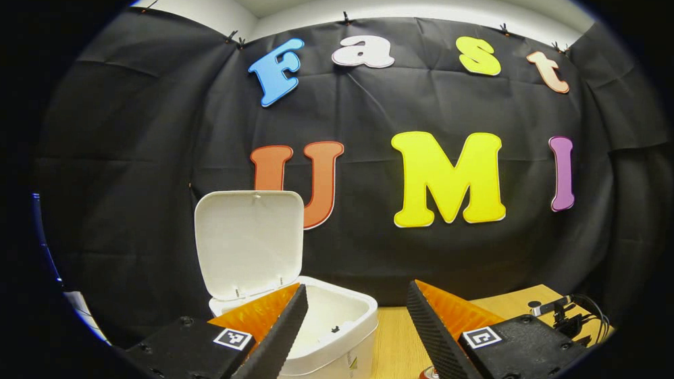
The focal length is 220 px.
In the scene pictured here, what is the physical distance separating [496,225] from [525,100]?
50.4 centimetres

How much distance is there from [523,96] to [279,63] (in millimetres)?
911

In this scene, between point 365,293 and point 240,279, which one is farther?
point 365,293

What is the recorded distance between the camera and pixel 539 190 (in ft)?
1.420

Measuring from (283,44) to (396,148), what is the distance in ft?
2.329

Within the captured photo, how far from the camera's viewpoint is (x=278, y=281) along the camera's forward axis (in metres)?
0.333

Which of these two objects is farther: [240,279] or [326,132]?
[326,132]

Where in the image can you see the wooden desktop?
(390, 365)

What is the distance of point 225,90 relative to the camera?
0.711 m

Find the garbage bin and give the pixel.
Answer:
(329, 352)

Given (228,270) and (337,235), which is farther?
(337,235)

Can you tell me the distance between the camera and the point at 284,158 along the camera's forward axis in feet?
2.148

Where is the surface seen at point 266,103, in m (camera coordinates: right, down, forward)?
(-0.261, -0.349, 0.691)

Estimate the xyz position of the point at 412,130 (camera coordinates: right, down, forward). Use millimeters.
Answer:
(210, -190, 560)

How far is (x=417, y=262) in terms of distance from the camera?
534mm

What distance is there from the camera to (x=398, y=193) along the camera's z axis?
0.557 meters

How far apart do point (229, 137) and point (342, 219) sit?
0.515 metres

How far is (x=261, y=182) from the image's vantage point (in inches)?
26.06

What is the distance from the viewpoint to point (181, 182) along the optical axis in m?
0.631
